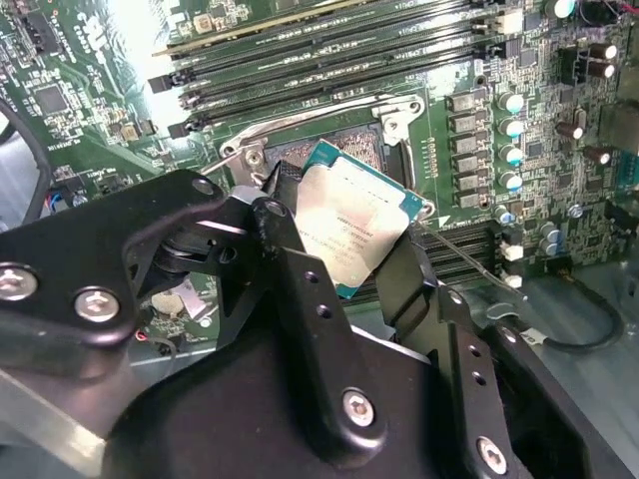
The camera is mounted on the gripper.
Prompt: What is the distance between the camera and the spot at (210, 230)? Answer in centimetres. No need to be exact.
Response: 10

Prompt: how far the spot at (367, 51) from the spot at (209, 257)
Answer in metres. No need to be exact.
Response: 0.13

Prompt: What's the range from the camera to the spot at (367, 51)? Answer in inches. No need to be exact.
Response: 7

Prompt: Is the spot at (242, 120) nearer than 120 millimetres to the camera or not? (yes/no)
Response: no

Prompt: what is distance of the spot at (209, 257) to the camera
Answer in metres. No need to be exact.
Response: 0.11

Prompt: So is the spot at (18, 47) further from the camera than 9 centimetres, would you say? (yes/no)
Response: yes

